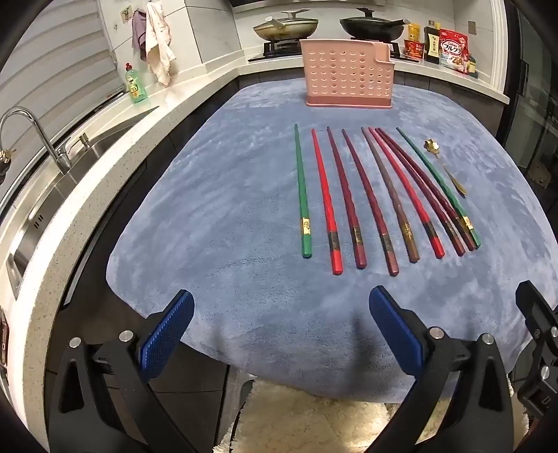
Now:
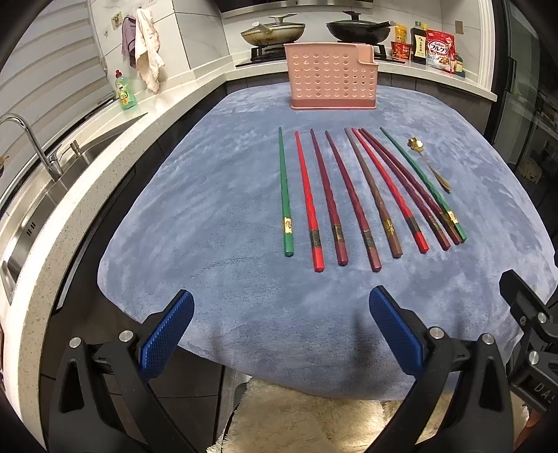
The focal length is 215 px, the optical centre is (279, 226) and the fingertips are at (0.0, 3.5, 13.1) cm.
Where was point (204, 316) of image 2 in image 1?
[219, 317]
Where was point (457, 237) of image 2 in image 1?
[471, 243]
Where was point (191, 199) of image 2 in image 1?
[206, 195]
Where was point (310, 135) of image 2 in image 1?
[327, 133]
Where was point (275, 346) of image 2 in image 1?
[291, 349]
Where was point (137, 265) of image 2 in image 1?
[149, 262]
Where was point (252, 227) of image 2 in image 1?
[269, 227]
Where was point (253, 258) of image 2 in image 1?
[270, 258]
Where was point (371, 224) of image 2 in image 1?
[389, 228]
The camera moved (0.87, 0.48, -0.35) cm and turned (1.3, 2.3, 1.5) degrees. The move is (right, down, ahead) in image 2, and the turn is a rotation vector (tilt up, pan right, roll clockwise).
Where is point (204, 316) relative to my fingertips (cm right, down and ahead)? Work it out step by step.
Same point in image 1: (219, 317)
Lens distortion: too large to triangulate
Depth by eye ≈ 15.8 cm
Right of the camera ≈ -6.2 cm
Down from the camera ≈ 7.4 cm
Offset = (right, down, depth) − fingertips = (-6.2, 7.4, 15.8) − (0.0, 3.5, 13.1) = (-6.2, 3.9, 2.7) cm
Would the fingertips close on that exact spot? no
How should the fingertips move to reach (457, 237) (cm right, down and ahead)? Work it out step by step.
Same point in image 1: (471, 243)
Lens distortion: too large to triangulate
Depth by eye ≈ 16.3 cm
Right of the camera ≈ 18.0 cm
Down from the camera ≈ 1.1 cm
Offset = (right, down, depth) − fingertips = (18.0, 1.1, 16.3) − (0.0, 3.5, 13.1) = (18.0, -2.4, 3.2) cm
Would the fingertips close on that exact spot? no
